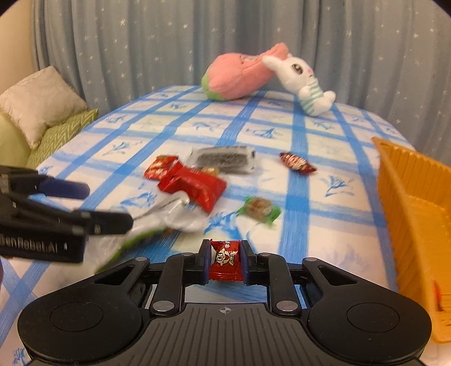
From one end to the other, the dark grey packet located at (224, 160) is roughly 0.088 m.
A grasp on the green candy located at (259, 210) requires a jaw opening of about 0.024 m.
From the viewpoint of this photo, the white rabbit plush located at (304, 79) is 0.391 m away.
Out of the small red candy located at (226, 263) and the red packet located at (194, 184), the one further from the camera is the red packet.
Out of the dark red candy located at (297, 163) and the green candy located at (259, 210), closest to the camera is the green candy.
The depth at the blue checked tablecloth located at (299, 203) is 0.225 m.
